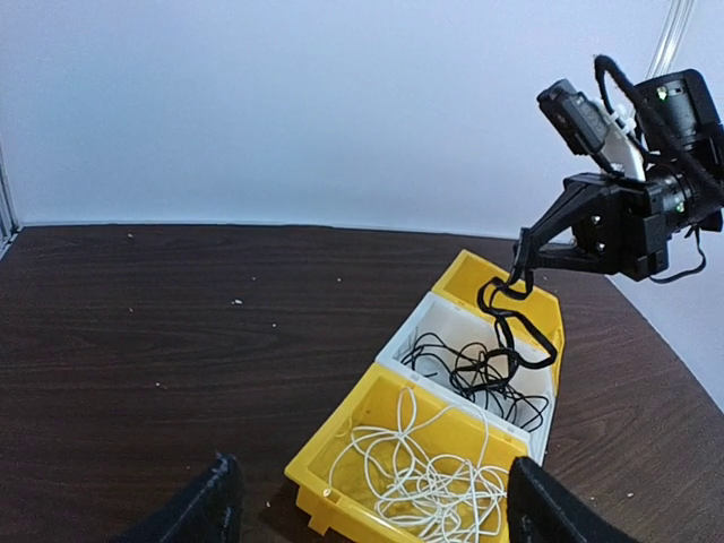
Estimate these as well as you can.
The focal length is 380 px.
1. Quick one: fingertip distance to the white bin at (390,345)? Answer in m.
Approx. 0.225 metres
